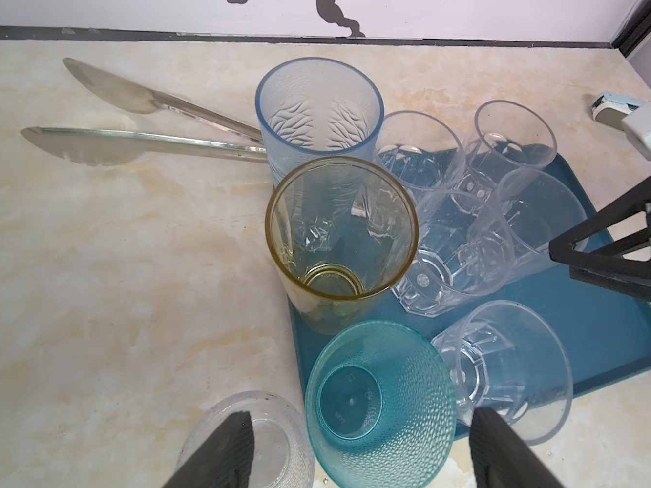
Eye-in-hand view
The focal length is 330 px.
1. depth from camera for the surface at 510,419
Roughly is fine. Don't use digits.
Twenty-two centimetres
2. Tell me how far it is between the surface at 161,218 and the surface at 139,350. Roughly is fine. Don't use digits.
Eleven centimetres
3. Checking: how far is the surface at 371,117 from the surface at 395,357? Roughly is fine. Don't use digits.
Sixteen centimetres
4. How far away does the surface at 371,117 sit from the point where this was shot? Roughly is fine. Don't use digits.
Twenty-three centimetres
5. i need the depth for the surface at 161,218
Roughly is fine. Don't use digits.
Thirty-two centimetres
6. ok so the surface at 139,350 and the surface at 395,357, which one is further away from the camera in this shot
The surface at 139,350
7. is the surface at 597,72 further away than 80 centimetres from cam
Reply YES or NO.
NO
8. What's the camera's distance to the surface at 437,31? Roughly is fine. Don't use digits.
Fifty-two centimetres
